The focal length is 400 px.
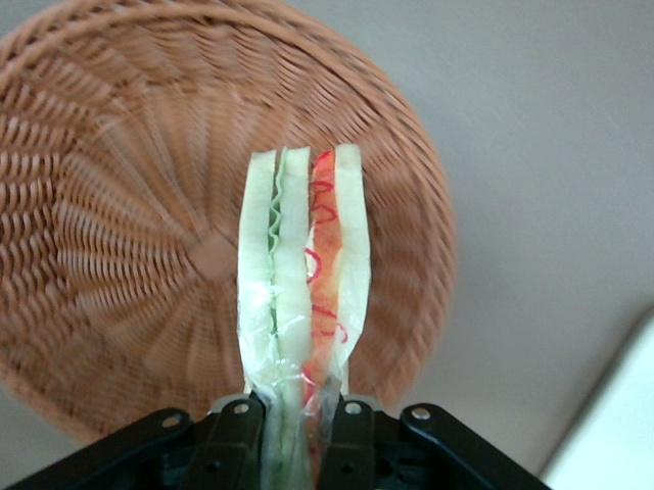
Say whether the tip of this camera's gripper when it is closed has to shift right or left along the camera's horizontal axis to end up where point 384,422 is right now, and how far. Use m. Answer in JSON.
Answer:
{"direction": "right", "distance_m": 0.028}

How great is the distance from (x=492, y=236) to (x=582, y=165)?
0.245 feet

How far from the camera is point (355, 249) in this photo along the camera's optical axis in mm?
136

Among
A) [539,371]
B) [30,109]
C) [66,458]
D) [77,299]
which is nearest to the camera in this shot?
[66,458]

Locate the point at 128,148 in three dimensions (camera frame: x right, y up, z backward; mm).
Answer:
(-130, 65, -253)

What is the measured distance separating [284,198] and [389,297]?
0.136 m

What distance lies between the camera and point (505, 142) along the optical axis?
261 mm

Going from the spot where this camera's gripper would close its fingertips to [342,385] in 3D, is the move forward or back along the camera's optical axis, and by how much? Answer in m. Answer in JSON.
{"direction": "back", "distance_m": 0.032}

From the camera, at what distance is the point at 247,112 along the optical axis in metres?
0.248

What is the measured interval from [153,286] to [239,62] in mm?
160

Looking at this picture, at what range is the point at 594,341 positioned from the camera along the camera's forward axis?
303mm

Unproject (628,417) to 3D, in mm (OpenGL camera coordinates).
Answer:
(243, -135, -320)

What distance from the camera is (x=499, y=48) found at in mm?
245

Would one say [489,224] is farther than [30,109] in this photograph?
Yes

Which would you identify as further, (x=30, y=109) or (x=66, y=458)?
(x=30, y=109)

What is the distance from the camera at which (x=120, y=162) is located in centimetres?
25.6

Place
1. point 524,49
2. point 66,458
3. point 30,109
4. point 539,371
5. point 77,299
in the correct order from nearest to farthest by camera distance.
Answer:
point 66,458 < point 30,109 < point 524,49 < point 77,299 < point 539,371

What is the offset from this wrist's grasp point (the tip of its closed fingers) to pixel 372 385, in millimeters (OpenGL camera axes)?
(40, -35, -94)

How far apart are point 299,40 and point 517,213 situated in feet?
0.599

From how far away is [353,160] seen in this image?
15.2cm

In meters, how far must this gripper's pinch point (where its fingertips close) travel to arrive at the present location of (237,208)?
0.140

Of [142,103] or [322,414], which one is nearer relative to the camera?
[322,414]

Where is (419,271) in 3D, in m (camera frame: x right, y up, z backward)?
(0.053, -0.012, -0.236)

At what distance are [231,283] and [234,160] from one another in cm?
8.5

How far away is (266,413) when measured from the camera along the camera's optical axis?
0.397ft

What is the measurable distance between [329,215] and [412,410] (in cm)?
6.9

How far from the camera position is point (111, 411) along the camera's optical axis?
266 millimetres
